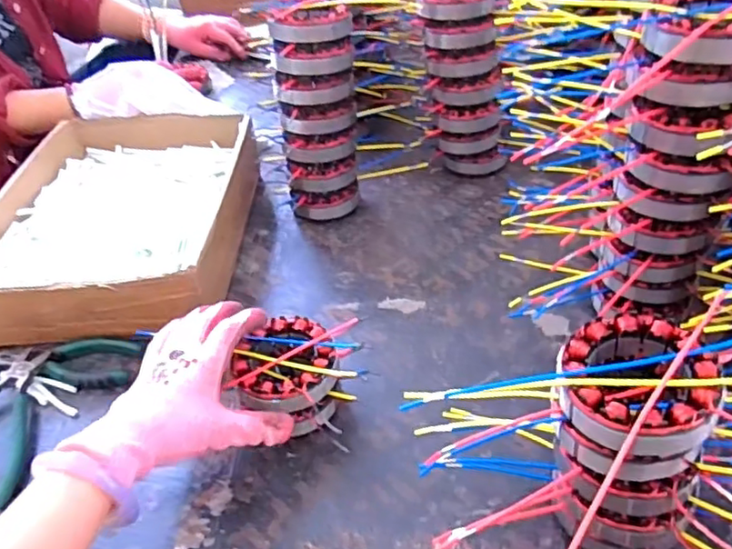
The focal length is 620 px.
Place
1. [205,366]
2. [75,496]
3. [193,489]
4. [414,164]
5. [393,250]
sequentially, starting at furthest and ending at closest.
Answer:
1. [414,164]
2. [393,250]
3. [193,489]
4. [205,366]
5. [75,496]

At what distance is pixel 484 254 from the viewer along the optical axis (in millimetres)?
680

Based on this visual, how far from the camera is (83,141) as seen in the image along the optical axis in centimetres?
77.9

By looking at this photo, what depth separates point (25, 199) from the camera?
2.269 feet

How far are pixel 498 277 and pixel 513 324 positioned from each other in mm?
70

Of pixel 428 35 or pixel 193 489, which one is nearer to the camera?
pixel 193 489

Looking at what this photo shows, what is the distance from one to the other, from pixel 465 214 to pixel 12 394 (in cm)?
49.9

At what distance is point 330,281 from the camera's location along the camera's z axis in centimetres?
67.2

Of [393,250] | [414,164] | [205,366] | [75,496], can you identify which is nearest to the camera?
[75,496]

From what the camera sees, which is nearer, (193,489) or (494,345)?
(193,489)

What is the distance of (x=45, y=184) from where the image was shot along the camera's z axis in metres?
0.720

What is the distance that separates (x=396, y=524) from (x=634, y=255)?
0.961 feet

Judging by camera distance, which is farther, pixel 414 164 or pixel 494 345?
pixel 414 164

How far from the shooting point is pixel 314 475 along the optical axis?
19.47 inches

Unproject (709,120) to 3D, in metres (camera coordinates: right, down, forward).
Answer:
(0.237, -0.106, 0.421)

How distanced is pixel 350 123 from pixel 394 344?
0.263m

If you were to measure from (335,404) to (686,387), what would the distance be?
0.933ft

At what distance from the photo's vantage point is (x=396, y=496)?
47.3cm

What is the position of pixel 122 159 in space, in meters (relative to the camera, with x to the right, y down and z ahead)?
(-0.304, -0.144, 0.785)

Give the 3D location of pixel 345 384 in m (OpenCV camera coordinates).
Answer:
(-0.018, 0.097, 0.547)

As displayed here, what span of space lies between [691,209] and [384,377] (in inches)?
11.39

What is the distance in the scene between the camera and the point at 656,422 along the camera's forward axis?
318 mm

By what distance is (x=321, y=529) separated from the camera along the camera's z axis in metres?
0.458
